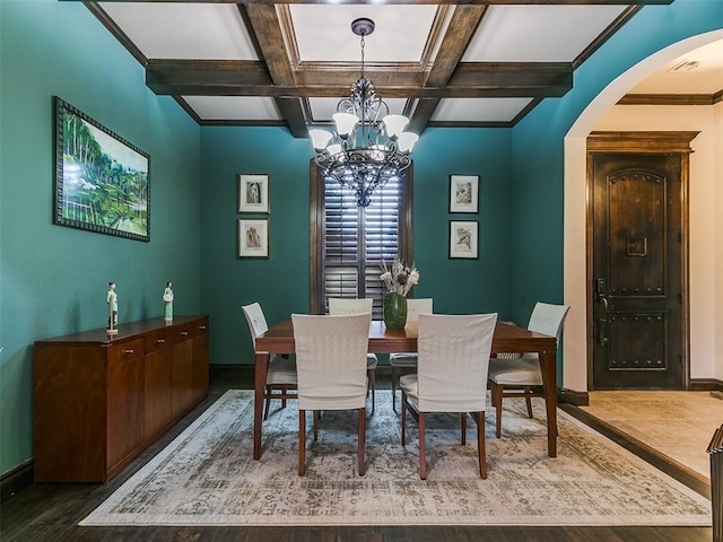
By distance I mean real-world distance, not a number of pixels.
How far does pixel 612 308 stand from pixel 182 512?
4314 millimetres

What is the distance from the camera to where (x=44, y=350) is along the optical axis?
2279 mm

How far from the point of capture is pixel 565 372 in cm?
384

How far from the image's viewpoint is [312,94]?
3.84 meters

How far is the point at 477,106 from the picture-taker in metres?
4.54

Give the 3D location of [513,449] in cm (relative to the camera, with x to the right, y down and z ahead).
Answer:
(105, 124, 278)

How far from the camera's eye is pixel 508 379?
2850 millimetres

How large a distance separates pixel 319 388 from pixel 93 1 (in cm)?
298

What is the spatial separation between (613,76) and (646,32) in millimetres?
371

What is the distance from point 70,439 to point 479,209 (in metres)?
4.61

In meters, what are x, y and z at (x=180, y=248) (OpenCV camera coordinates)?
(-2.00, -0.24, 4.45)

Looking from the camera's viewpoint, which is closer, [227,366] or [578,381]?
[578,381]

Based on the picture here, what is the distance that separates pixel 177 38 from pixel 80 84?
88 cm

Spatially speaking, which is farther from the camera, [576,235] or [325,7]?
[576,235]

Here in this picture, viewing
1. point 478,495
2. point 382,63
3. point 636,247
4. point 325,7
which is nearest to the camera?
point 478,495

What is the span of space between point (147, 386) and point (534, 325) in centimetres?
298

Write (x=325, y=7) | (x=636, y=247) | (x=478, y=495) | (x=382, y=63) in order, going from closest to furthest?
(x=478, y=495) < (x=325, y=7) < (x=382, y=63) < (x=636, y=247)

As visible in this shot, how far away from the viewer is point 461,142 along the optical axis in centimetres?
515

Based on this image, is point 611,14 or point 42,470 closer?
point 42,470

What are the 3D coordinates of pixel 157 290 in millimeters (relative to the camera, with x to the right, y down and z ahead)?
(-1970, 191, 3896)

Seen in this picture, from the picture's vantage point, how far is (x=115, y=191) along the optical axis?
312cm

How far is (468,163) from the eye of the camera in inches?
203

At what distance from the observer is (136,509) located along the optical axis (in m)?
2.06
